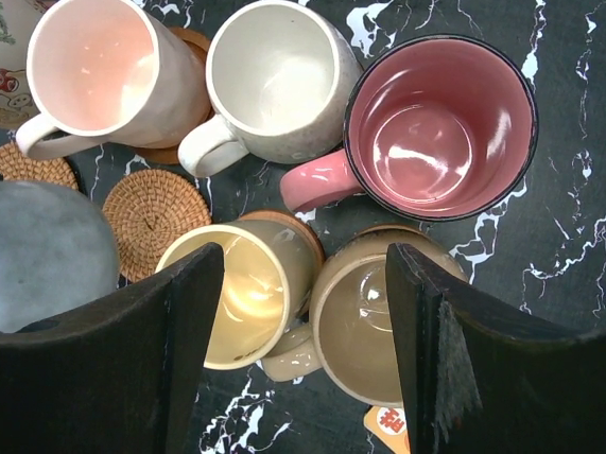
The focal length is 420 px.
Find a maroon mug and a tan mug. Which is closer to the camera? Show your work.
Maroon mug: at (439, 138), depth ≈ 30.2 cm
Tan mug: at (273, 251), depth ≈ 22.6 cm
Compare the depths: 22.6 < 30.2
Closer to the camera: tan mug
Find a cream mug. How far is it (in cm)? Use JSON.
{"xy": [111, 76], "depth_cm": 29.6}
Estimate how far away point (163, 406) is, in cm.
9.1
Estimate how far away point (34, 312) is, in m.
0.20
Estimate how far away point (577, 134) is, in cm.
29.7
